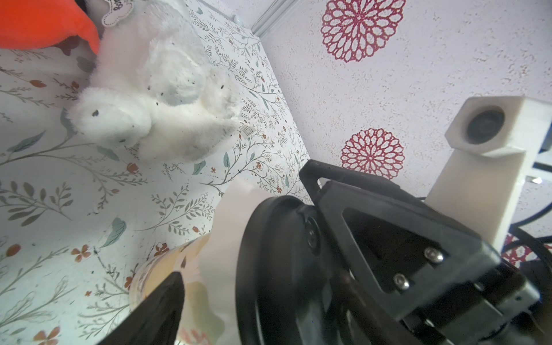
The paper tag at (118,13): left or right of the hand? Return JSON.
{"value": "left"}
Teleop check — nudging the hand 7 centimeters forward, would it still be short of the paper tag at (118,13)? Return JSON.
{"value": true}
